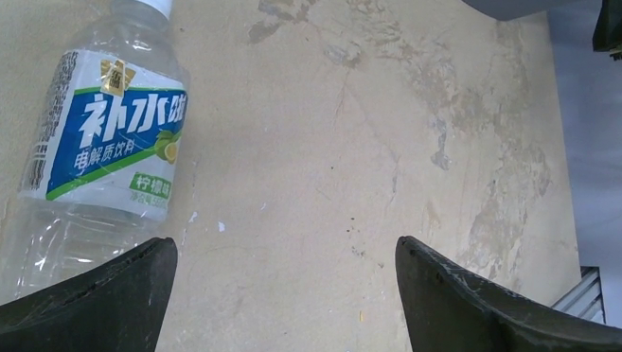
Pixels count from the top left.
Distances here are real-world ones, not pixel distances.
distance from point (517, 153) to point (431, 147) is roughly 19.7 centimeters
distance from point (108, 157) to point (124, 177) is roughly 1.1 centimeters
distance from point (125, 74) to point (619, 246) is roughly 78.4 centimeters
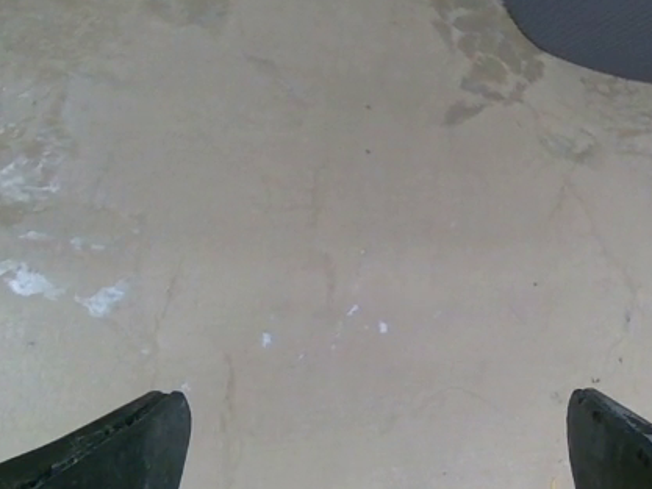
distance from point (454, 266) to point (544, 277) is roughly 6.9 centimeters
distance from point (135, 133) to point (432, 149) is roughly 17.9 centimeters
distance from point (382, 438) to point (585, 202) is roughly 22.1 centimeters
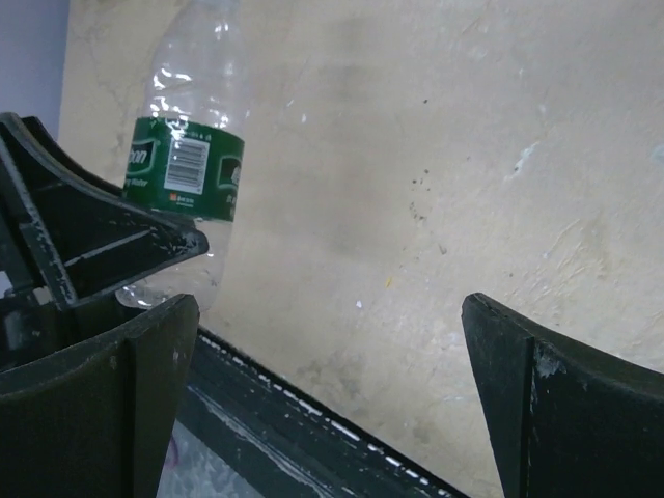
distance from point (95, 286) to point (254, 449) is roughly 25.9 centimeters
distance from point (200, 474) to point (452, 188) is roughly 40.3 centimeters
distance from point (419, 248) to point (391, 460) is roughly 16.6 centimeters
